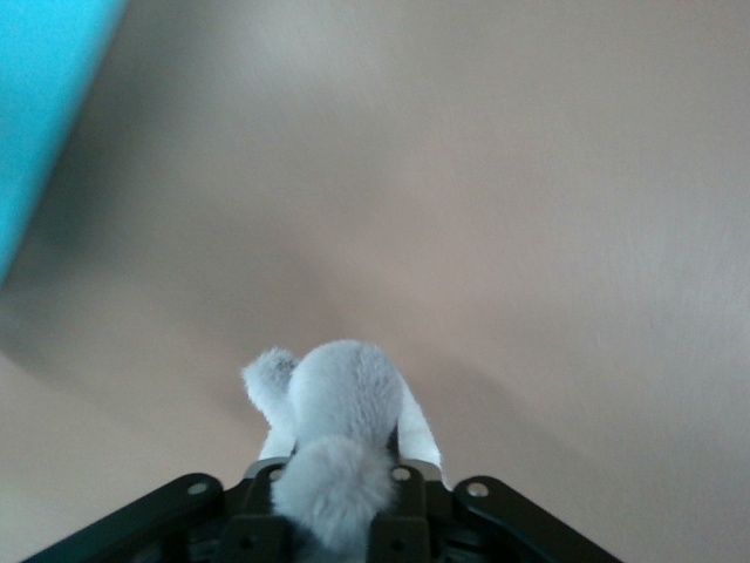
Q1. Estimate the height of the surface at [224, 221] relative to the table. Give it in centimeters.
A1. It's 0 cm up.

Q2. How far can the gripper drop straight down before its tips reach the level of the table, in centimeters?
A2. The drop is 9 cm.

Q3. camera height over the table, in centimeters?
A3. The camera is at 23 cm.

